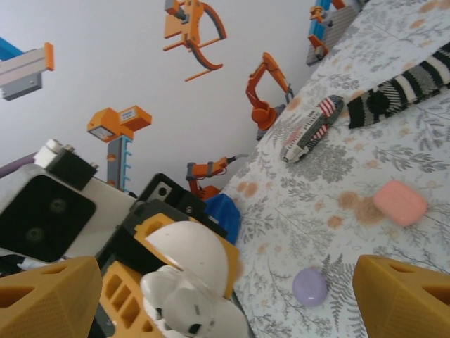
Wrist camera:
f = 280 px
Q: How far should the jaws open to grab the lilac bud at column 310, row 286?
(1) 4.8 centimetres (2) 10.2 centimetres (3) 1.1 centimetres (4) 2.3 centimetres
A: 1
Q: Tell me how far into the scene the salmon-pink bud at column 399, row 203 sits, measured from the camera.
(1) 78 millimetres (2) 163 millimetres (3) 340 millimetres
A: 3
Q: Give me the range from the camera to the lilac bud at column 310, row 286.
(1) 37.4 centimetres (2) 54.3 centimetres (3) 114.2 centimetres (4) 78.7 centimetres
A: 1
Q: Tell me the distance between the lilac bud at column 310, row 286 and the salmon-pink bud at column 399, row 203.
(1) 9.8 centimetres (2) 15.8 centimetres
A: 2
